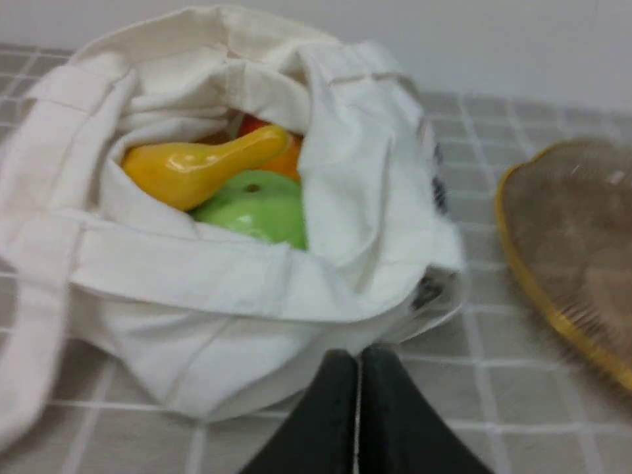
Along the camera's viewing axis, point [61, 155] is 270mm out.
Along the camera's viewing axis, point [303, 453] is 78mm out.
Along the camera's viewing axis, point [526, 383] is 302mm out.
Along the camera's viewing axis, point [135, 240] is 235mm out.
Along the camera's viewing axis, point [490, 91] is 565mm out.
Along the camera's viewing axis, point [505, 338] is 323mm out.
Looking through the camera, point [484, 397] is about 292mm away.
